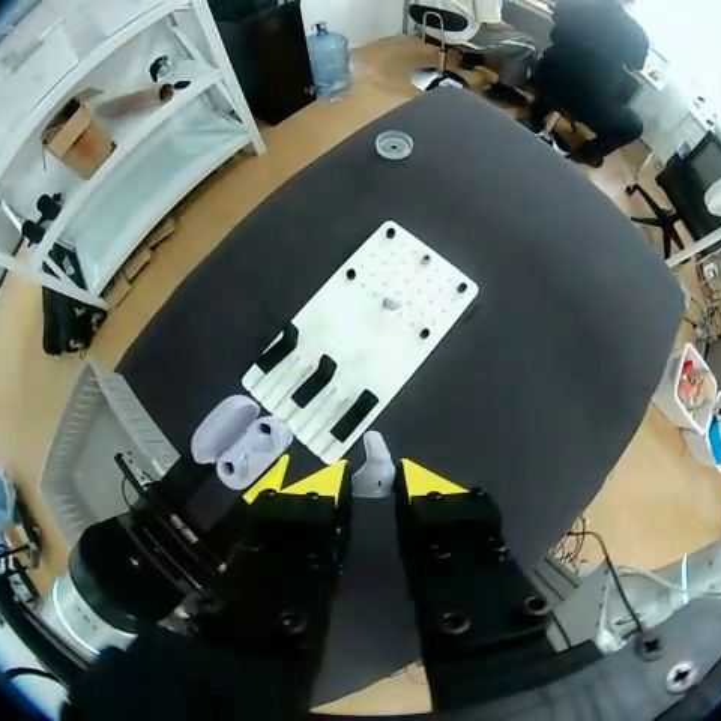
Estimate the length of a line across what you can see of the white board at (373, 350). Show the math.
Actual size ≈ 15.7 cm
Edges: (313, 297), (407, 379)
Size in the image = √((407 - 313)² + (379 - 297)²) = 125 px
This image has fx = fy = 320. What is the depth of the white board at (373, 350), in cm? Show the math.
Distance from the camera = focal length · actual size / size in the image = 320 · 15.7 / 125 = 40.2 cm
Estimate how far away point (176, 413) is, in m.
0.375
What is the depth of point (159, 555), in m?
0.134
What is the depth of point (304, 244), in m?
0.416
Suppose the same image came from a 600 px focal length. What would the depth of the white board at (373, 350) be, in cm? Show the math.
Distance from the camera = focal length · actual size / size in the image = 600 · 15.7 / 125 = 75.4 cm
